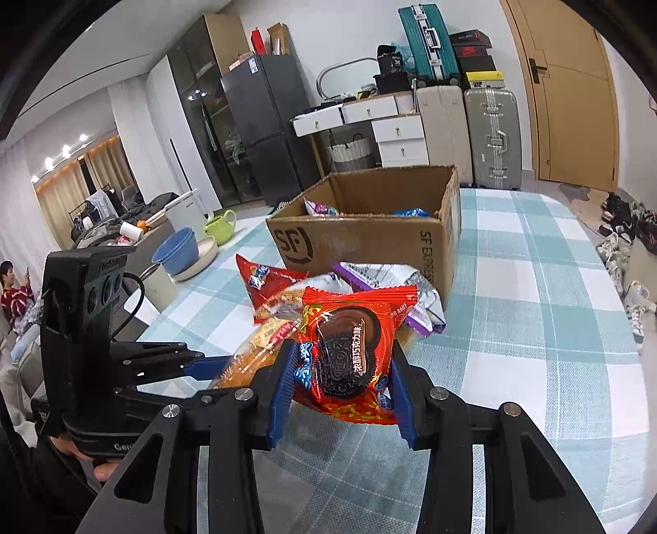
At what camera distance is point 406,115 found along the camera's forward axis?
167.3 cm

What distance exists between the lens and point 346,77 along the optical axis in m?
1.986

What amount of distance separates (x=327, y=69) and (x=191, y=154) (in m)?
2.368

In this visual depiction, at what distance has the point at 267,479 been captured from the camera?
0.532ft

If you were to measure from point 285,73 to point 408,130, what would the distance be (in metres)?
1.600

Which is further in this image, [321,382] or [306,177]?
[306,177]

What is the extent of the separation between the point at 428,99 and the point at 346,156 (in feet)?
3.077

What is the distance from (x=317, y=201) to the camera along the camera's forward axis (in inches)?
15.15

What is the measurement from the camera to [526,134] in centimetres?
174.2

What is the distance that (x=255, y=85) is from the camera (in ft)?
6.250

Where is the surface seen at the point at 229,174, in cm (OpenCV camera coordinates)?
(-160.9, -158.1, 314.9)

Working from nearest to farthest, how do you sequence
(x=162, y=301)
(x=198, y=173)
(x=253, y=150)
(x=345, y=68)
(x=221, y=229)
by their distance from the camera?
(x=162, y=301), (x=221, y=229), (x=345, y=68), (x=253, y=150), (x=198, y=173)

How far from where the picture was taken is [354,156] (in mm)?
2127

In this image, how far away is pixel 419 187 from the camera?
35.3cm

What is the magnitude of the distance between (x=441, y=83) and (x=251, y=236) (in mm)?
1993

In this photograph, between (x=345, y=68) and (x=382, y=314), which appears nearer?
(x=382, y=314)

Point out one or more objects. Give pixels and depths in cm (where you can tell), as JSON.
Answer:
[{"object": "egg cake", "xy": [263, 341]}, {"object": "red Oreo packet", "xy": [347, 362], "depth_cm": 10.2}, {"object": "person", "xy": [14, 292]}, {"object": "green pot", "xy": [220, 226], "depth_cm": 92.8}, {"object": "cup", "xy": [158, 284], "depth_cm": 57.1}]

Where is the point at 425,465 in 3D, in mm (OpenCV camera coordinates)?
(64, 137, 147)
